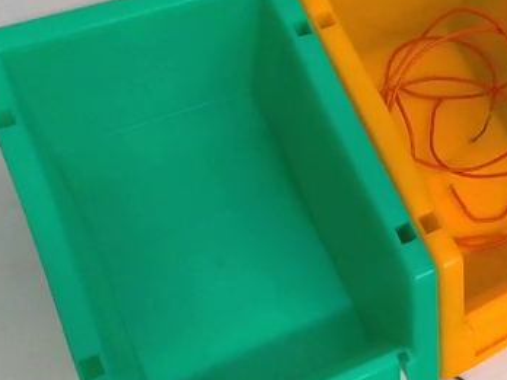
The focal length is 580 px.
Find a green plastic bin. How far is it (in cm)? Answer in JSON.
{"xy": [238, 265], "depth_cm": 26.6}
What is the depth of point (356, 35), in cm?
28.4
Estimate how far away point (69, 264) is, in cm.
18.3
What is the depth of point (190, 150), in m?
0.277
